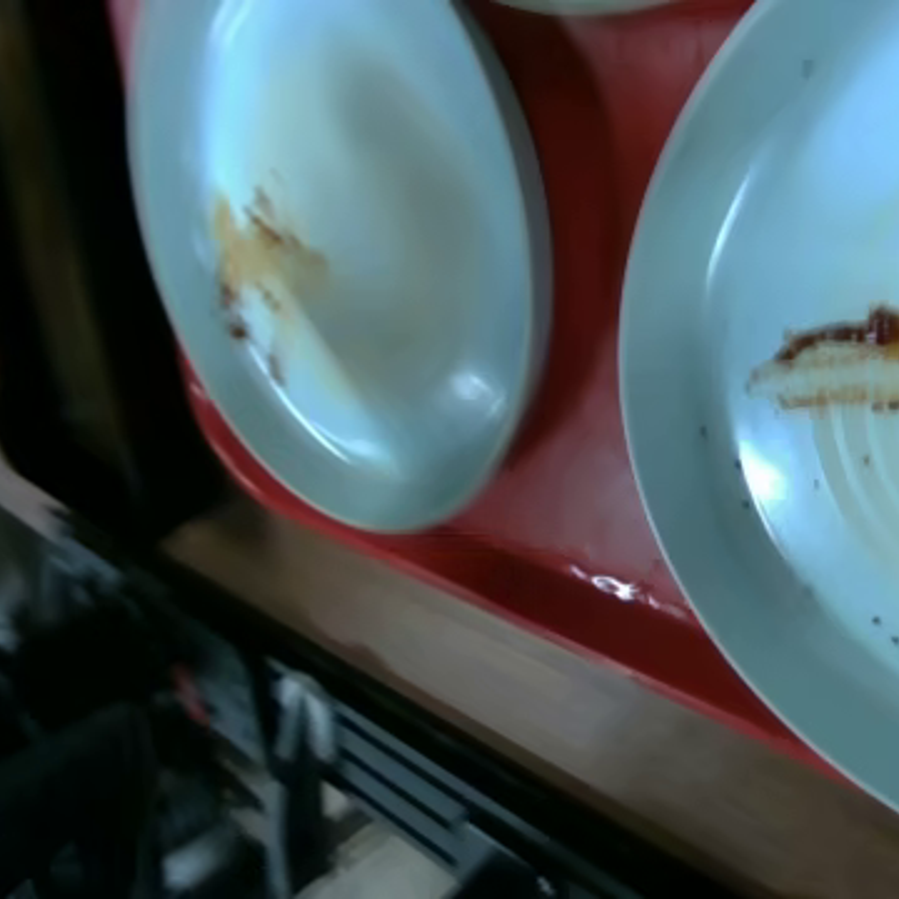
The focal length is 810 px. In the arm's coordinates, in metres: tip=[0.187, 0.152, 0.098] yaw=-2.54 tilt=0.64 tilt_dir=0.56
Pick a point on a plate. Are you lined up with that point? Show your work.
Plate: at (340, 196)
Spot straight below the gripper: (848, 447)
Gap right in the image ≈ -0.163 m
Gap up in the image ≈ 0.042 m
Image right, in the arm's axes = (cos(yaw), sin(yaw)) = (cos(-2.54), sin(-2.54)) = (-0.824, -0.566)
Image up, in the arm's axes = (-sin(yaw), cos(yaw)) = (0.566, -0.824)
Move = gap right · image right + gap up · image up = -0.163 · (-0.824, -0.566) + 0.042 · (0.566, -0.824) = (0.158, 0.058) m
Goal = tip + move = (0.187, 0.152) + (0.158, 0.058) = (0.345, 0.210) m
Length of the move = √(0.158² + 0.058²) = 0.168 m
Lined up (within 0.02 m)? 0.168 ≥ 0.02, so no
